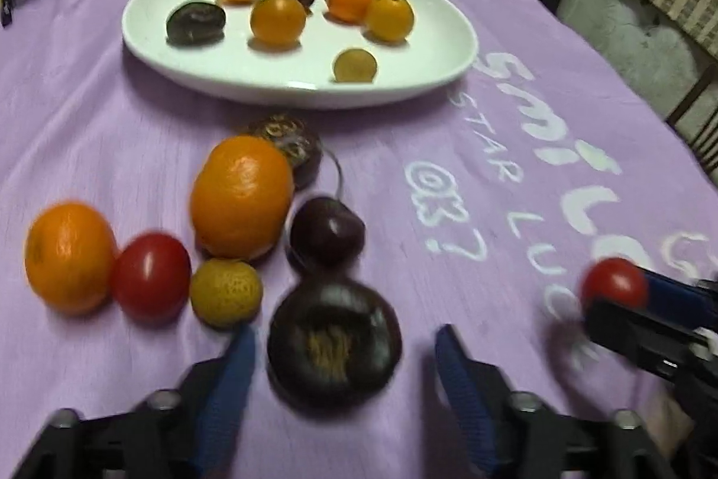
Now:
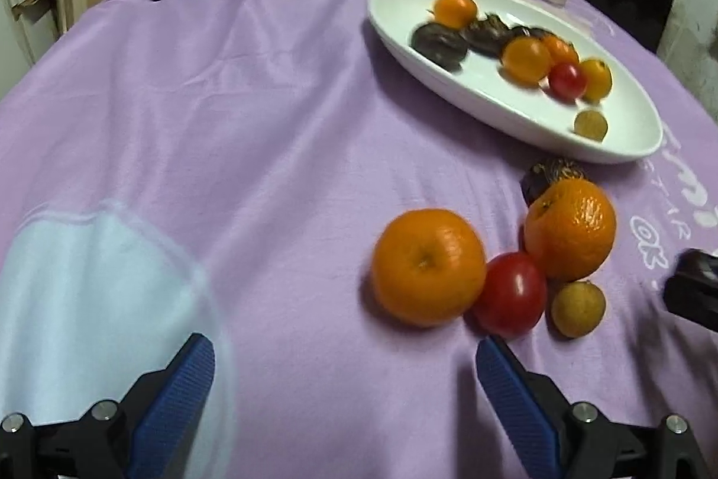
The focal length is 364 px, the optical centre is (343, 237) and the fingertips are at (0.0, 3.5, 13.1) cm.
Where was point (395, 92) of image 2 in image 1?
[141, 83]
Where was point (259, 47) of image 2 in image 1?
[46, 65]
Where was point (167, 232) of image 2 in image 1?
out of view
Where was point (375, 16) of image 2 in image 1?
[127, 11]
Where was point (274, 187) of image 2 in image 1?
[2, 200]
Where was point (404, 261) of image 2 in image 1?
[30, 256]
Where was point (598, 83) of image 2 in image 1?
[389, 20]
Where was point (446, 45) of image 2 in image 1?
[198, 21]
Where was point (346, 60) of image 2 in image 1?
[99, 63]
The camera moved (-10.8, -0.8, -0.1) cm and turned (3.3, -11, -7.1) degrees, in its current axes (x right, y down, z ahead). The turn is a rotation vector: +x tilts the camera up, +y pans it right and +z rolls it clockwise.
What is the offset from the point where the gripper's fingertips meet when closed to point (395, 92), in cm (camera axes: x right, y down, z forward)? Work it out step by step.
Same point in image 1: (141, 83)
Lens distortion: too large to triangulate
Depth by eye ≈ 21.2 cm
Right of the camera ≈ 3.2 cm
Down from the camera ≈ -9.0 cm
Offset = (right, down, depth) - fingertips = (3.2, -9.0, 21.2) - (0.0, 3.5, 13.1) = (3.2, -12.5, 8.1) cm
Between the fingers? no
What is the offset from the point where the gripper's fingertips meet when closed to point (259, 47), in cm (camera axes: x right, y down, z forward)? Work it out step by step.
Same point in image 1: (46, 65)
Lens distortion: too large to triangulate
Depth by eye ≈ 23.4 cm
Right of the camera ≈ -6.1 cm
Down from the camera ≈ -13.8 cm
Offset = (right, down, depth) - fingertips = (-6.1, -13.8, 23.4) - (0.0, 3.5, 13.1) = (-6.1, -17.3, 10.3) cm
Between the fingers? no
